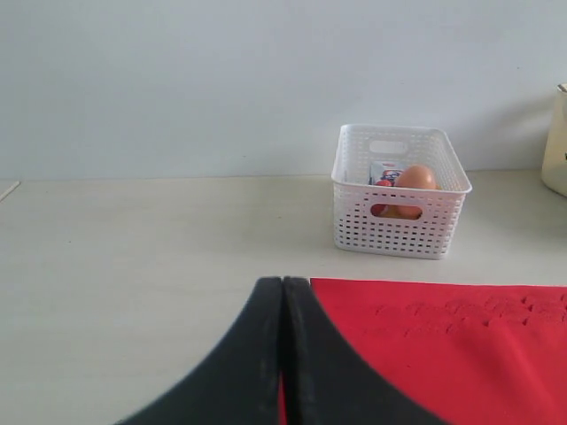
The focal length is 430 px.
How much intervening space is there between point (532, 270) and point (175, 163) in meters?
0.494

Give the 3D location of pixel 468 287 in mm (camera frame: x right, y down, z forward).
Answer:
(190, 96, 447)

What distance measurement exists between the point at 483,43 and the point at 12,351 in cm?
66.0

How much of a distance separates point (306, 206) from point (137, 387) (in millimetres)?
327

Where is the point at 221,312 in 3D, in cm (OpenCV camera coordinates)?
(-5.7, 11.4, 41.5)

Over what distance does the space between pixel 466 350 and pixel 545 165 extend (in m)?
0.382

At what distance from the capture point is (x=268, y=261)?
1.603 ft

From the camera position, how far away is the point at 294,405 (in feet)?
0.245

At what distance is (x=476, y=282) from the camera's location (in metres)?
0.459

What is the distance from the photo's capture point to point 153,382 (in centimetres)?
34.6

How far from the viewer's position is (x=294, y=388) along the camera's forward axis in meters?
0.077

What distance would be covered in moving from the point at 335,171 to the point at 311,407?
17.13 inches

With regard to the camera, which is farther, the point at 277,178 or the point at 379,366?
the point at 277,178

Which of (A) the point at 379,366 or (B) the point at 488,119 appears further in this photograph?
(B) the point at 488,119

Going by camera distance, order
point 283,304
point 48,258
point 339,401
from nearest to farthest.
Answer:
point 339,401 → point 283,304 → point 48,258

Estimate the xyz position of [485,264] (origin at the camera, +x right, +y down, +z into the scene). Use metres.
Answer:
(0.226, 0.079, 0.485)

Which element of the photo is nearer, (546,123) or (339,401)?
(339,401)

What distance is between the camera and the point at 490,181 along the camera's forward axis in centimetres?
67.3

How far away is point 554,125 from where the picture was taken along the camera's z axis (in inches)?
23.81

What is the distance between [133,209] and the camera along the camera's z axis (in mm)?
596

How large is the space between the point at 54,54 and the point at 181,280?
358 mm

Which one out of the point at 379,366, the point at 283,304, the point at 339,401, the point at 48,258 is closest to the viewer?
the point at 339,401

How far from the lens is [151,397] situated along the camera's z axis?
33.4 cm
